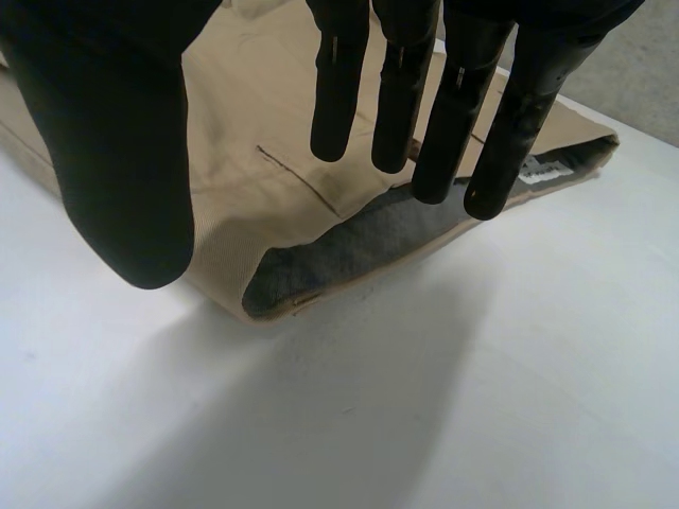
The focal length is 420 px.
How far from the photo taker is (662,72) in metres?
0.52

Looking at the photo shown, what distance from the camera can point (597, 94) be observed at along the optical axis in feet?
1.85

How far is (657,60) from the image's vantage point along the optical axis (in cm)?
51.7

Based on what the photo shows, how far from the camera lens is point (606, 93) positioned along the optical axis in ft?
1.84

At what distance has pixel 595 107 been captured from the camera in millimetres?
572

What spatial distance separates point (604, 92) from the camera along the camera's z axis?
56.1cm

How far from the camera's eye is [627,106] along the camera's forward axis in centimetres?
55.2
